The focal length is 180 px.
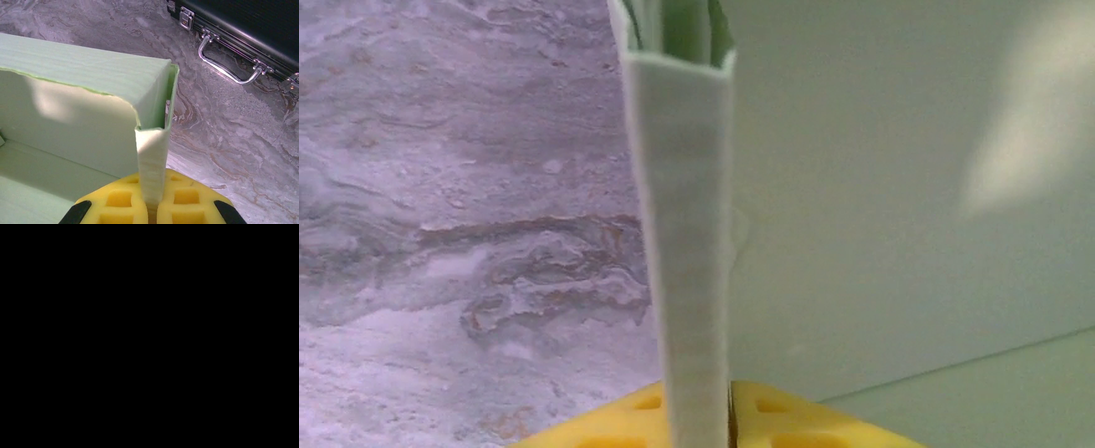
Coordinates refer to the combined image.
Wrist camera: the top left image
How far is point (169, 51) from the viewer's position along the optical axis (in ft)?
1.091

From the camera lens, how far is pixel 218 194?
2.66 inches

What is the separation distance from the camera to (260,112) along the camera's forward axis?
0.286 meters

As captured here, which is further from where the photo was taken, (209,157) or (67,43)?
(67,43)

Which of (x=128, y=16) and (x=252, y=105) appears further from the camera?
(x=128, y=16)

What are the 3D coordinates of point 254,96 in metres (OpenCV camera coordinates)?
(0.169, -0.025, 0.293)

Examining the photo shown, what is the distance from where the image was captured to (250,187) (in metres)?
0.264

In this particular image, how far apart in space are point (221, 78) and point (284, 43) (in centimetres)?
9.5

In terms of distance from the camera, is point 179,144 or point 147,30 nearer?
point 179,144

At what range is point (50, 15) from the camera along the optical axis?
0.392m

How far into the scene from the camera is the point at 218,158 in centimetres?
27.9

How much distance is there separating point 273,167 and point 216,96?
0.135 metres

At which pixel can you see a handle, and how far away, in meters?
(229,61), 0.313 meters

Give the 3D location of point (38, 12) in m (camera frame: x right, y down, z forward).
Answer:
(-0.245, -0.220, 0.399)

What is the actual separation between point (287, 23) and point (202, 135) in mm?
195

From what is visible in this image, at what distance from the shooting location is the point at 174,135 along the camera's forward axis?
0.974ft

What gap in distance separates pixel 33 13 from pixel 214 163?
48.0 cm

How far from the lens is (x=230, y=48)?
297 mm
